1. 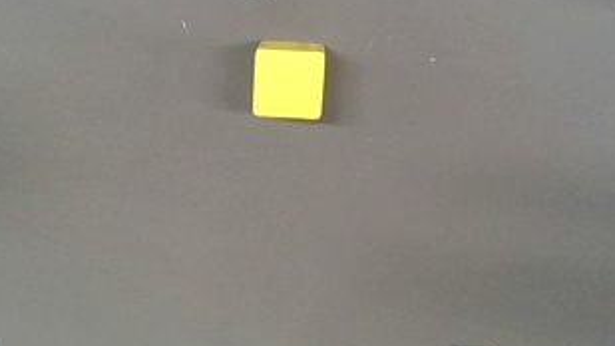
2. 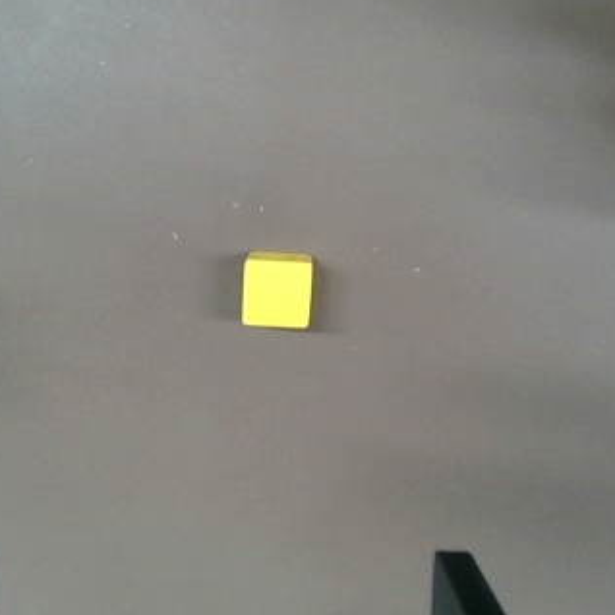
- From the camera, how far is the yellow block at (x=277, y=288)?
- 55 centimetres
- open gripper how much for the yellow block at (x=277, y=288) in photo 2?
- 5 centimetres
